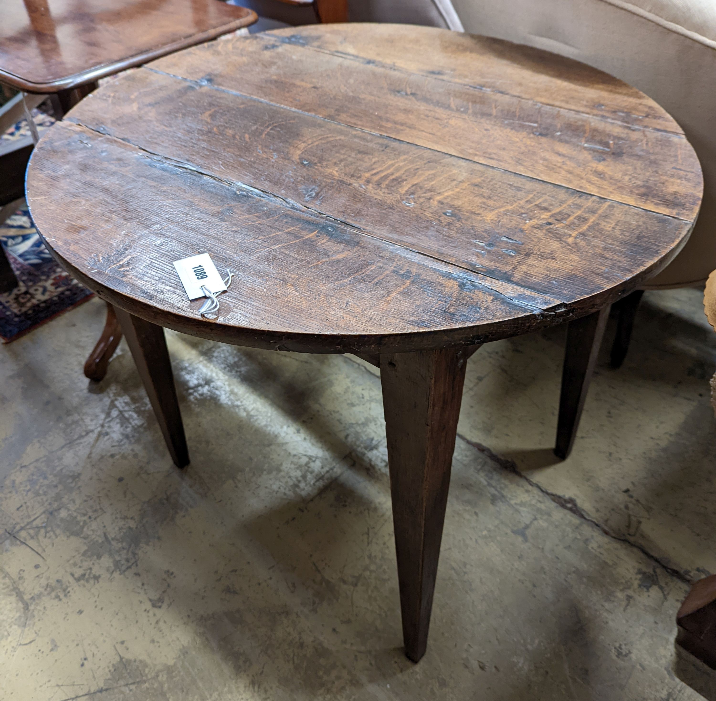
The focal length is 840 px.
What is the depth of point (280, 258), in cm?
83.2
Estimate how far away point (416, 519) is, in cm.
91.1
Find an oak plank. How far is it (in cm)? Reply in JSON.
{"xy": [394, 189], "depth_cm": 91.5}
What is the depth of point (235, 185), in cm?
92.9
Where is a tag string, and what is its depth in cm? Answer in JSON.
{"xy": [213, 299], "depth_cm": 78.5}
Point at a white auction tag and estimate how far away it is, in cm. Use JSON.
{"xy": [199, 275], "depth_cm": 80.8}
